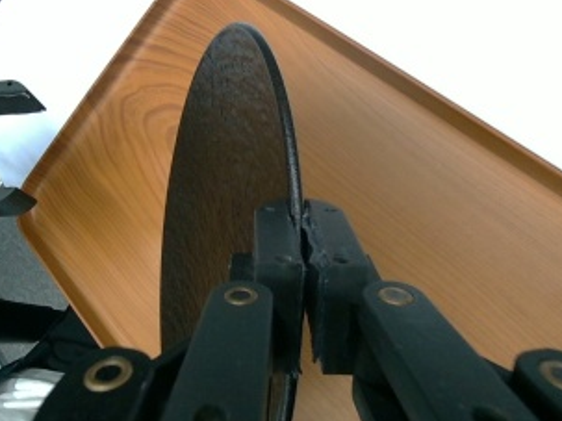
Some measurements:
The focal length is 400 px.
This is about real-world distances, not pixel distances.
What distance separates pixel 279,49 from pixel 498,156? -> ~15.1 cm
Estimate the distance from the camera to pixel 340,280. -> ~7.7 cm
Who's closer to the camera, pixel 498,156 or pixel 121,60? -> pixel 498,156
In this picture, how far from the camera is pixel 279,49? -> ~27.2 cm
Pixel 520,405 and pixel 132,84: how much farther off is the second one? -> ~26.0 cm
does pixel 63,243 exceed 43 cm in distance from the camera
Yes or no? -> no
